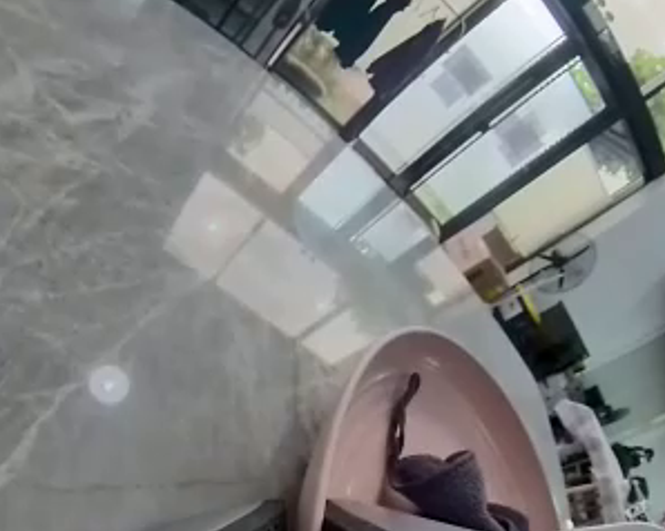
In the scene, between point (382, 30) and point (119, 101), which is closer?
point (119, 101)

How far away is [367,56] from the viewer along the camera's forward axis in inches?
112.72

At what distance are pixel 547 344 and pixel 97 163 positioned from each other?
4315 mm

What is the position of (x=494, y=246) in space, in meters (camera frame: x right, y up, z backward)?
(1.682, 0.235, -3.467)

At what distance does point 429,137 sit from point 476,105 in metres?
0.55

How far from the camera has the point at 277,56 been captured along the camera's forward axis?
9.813 ft

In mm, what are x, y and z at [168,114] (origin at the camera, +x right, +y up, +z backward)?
(-95, 95, -188)

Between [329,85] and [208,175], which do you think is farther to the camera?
[329,85]

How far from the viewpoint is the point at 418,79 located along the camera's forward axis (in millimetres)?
3128

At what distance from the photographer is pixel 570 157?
332.2cm

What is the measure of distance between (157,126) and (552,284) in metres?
4.26

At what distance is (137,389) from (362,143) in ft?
12.14

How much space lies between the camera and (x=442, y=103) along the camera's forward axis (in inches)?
127.08

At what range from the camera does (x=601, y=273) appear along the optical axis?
3.69 metres

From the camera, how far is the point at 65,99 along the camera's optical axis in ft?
0.44

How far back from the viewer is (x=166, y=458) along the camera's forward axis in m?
0.08

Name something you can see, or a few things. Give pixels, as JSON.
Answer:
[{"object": "pink plate", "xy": [456, 416]}]
